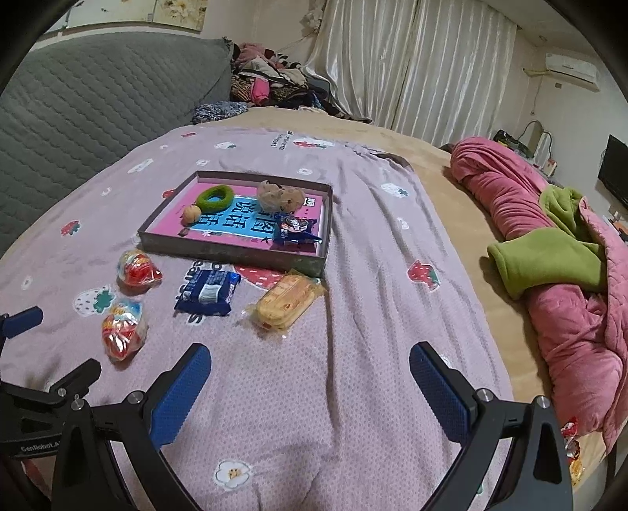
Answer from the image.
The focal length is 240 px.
Operator: distance from camera to the shallow grey box at [235, 249] in inches? A rough figure will do. Just the number.
Robot: 12
Operator: Please report the distance between the lens and the yellow cake pack at [286, 300]. (Unit: inches) A rough figure will do. Just the number.
Robot: 10
Operator: Okay, the spot at pixel [235, 162] versus the spot at pixel [234, 295]: which one's closer to the camera?
Robot: spot at pixel [234, 295]
Operator: Can you tell me which is farther away, the spot at pixel [355, 150] or the blue biscuit pack at [207, 293]?
Robot: spot at pixel [355, 150]
Operator: Quick one: the spot at pixel [451, 308] or the spot at pixel [373, 81], which is farther out from the camera?
Robot: spot at pixel [373, 81]
Operator: Which is nearer in depth, the spot at pixel [143, 181] or the spot at pixel [358, 169]?
Robot: spot at pixel [143, 181]
Operator: What's the spatial distance between the spot at pixel [235, 162] and the blue biscuit pack at [207, 293] in inches? A rough figure will do. Just the number.
Robot: 17
